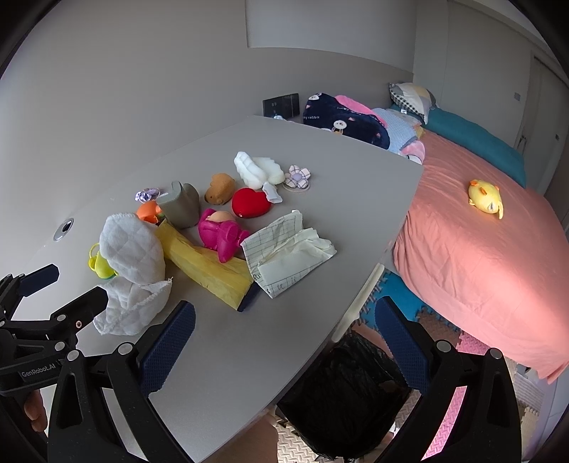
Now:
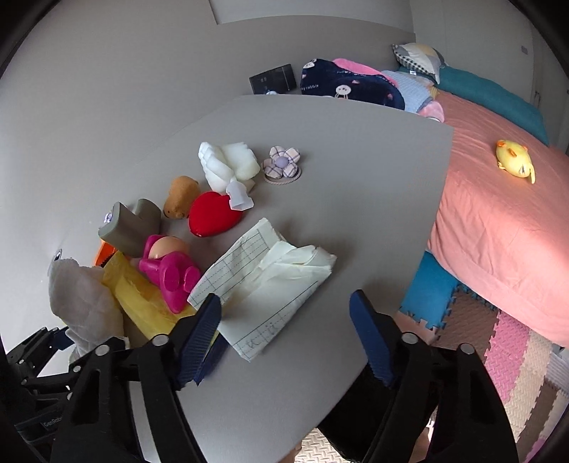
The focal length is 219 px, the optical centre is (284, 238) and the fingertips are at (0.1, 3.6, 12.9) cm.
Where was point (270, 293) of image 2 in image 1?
[298, 259]
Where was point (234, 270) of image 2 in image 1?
[274, 236]
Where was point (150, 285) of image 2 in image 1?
[197, 245]
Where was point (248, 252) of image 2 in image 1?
[284, 228]
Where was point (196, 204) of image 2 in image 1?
[238, 194]
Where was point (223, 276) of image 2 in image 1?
[268, 239]
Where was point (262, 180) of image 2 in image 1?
[281, 187]
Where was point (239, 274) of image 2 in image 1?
[275, 240]
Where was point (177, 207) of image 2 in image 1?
[220, 195]
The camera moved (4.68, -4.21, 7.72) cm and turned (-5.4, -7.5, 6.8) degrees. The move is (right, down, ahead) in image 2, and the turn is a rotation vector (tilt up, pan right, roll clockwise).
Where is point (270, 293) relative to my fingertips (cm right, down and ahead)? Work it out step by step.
In image 1: (298, 259)
Lens distortion: small
With the camera's turn undone = (298, 259) rotated by (5.4, 7.5, -6.8) degrees = (328, 235)
Parallax in x = 328 - 270 = 58 px
Pixels from centre = 328 - 284 = 44 px
Depth = (focal length * move right - pixels from centre * move ahead) / parallax = (219 * 4.68 - 44 * 7.72) / 58 = (1024.92 - 339.68) / 58 = 685.24 / 58 = 11.8 cm
Right of the camera = (x - centre x) * depth / focal length = (270 - 284) * 11.8 / 219 = -0.8 cm
Down from the camera = (y - centre y) * depth / focal length = (293 - 238) * 11.8 / 219 = 3.0 cm
From the fingertips = (right, down, depth) - fingertips = (-0.8, 3.0, 11.8) - (0.1, 3.6, 12.9) = (-0.9, -0.6, -1.1) cm
Between the fingers? yes
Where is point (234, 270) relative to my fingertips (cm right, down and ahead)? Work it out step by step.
In image 1: (274, 236)
Lens distortion: small
With the camera's turn undone = (274, 236) rotated by (5.4, 7.5, -6.8) degrees = (301, 215)
Parallax in x = 301 - 234 = 67 px
Pixels from centre = 301 - 284 = 17 px
Depth = (focal length * move right - pixels from centre * move ahead) / parallax = (219 * 4.68 - 17 * 7.72) / 67 = (1024.92 - 131.24) / 67 = 893.68 / 67 = 13.3 cm
Right of the camera = (x - centre x) * depth / focal length = (234 - 284) * 13.3 / 219 = -3.0 cm
Down from the camera = (y - centre y) * depth / focal length = (270 - 238) * 13.3 / 219 = 1.9 cm
From the fingertips = (right, down, depth) - fingertips = (-3.0, 1.9, 13.3) - (0.1, 3.6, 12.9) = (-3.1, -1.7, 0.4) cm
Between the fingers? maybe
